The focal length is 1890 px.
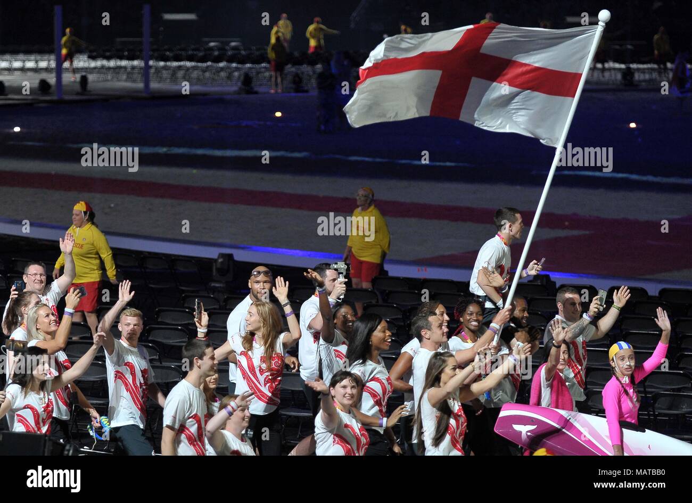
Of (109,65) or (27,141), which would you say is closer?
(27,141)

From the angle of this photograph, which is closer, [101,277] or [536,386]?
[536,386]

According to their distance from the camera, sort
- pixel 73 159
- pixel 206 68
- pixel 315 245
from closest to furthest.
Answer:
pixel 315 245
pixel 73 159
pixel 206 68

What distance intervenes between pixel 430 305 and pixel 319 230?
17787 mm

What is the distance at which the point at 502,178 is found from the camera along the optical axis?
133 feet

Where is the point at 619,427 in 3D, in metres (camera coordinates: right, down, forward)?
(1.88, 1.21, 12.97)

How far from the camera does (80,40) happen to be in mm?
76500

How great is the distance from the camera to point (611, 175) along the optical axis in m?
40.9

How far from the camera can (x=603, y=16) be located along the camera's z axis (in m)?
13.9

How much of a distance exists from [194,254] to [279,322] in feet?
52.7

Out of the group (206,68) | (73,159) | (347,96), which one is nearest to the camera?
(73,159)

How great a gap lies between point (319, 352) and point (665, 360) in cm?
320

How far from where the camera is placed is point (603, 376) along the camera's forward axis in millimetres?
17234

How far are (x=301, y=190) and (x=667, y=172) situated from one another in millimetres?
8425

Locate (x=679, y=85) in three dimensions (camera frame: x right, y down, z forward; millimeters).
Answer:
(9992, -4960, 56562)

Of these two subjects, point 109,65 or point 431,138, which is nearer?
point 431,138

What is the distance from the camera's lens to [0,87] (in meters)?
61.2

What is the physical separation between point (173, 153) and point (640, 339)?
92.2ft

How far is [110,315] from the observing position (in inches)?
584

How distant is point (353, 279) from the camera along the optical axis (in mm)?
24719

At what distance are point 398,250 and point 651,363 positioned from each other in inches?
638

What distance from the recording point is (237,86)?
68562 mm

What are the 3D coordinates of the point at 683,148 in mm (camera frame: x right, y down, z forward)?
(8113, -2480, 45344)
